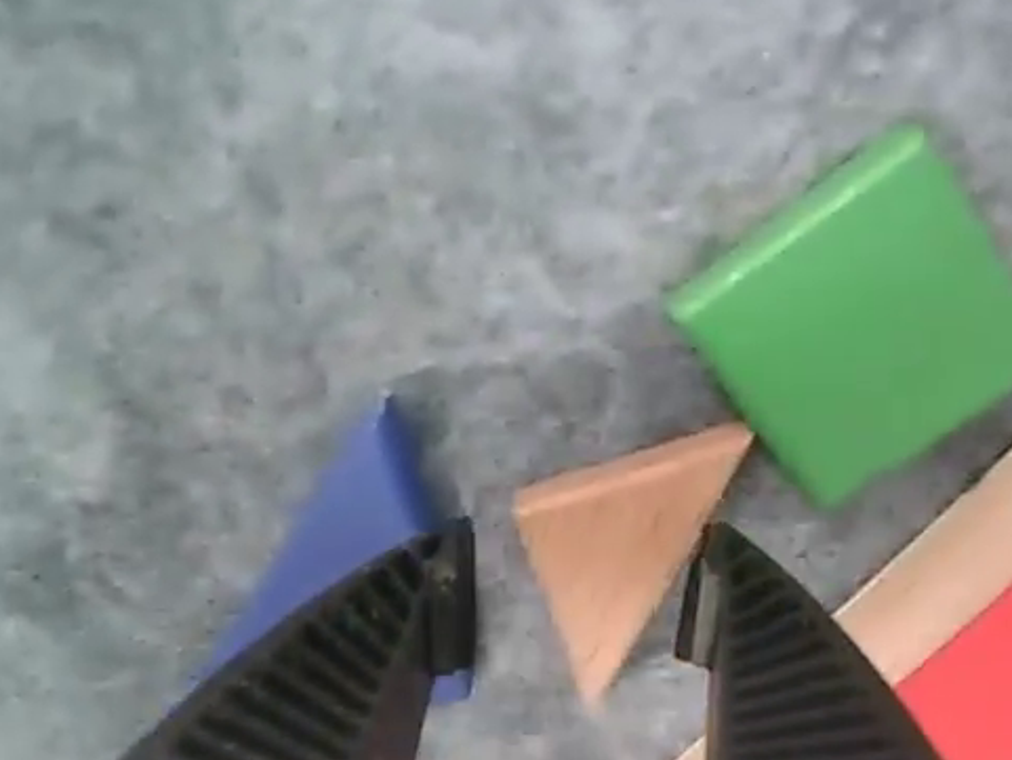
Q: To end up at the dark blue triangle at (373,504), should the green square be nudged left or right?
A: left
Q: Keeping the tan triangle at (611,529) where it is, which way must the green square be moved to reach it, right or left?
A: left
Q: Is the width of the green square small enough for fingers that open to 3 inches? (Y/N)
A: Y
